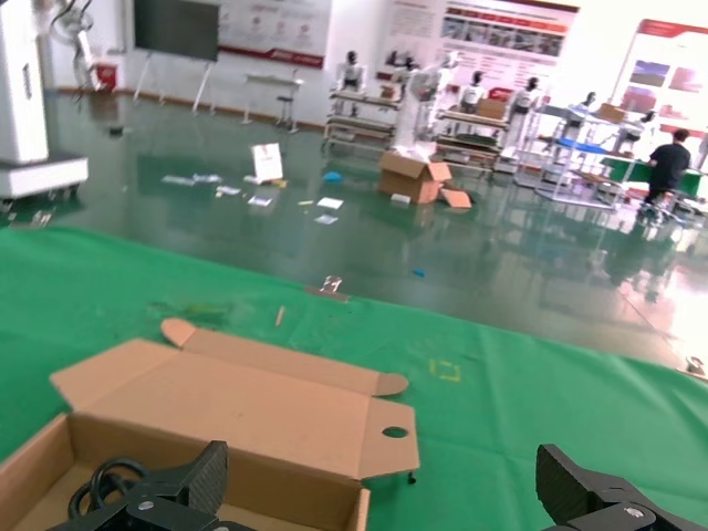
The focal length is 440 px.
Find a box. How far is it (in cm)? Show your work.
Position in the image: (301, 419)
Opposite edges: (49, 425), (414, 425)
Size in the image = 414 - 49 = 365 px
True size ≈ 30.6 cm
Depth = focal length · true size / size in the image = 440 · 30.6 / 365 = 36.9 cm
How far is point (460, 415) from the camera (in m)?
0.49
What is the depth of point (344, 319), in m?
0.64
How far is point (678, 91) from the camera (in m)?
5.61
